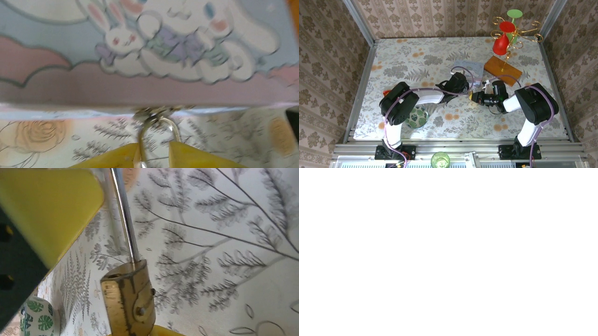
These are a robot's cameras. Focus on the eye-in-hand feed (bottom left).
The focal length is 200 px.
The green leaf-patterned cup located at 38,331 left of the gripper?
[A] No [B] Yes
[B] Yes
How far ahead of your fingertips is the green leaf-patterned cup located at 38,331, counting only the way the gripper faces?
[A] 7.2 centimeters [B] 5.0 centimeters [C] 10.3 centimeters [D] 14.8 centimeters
[D] 14.8 centimeters
